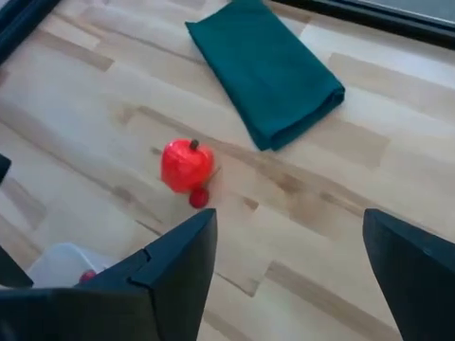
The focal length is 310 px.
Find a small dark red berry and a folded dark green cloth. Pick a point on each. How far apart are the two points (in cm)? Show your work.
Small dark red berry: pixel (198, 197), depth ≈ 34.3 cm
Folded dark green cloth: pixel (263, 69), depth ≈ 39.7 cm
Gap across the image ≈ 17.5 cm
Depth gap = 39.7 - 34.3 = 5.4 cm
Distance = √(gap across the image² + depth gap²) = √(17.5² + 5.4²) = 18.3 cm
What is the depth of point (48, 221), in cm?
38.5
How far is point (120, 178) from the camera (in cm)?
38.7
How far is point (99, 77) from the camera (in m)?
0.461
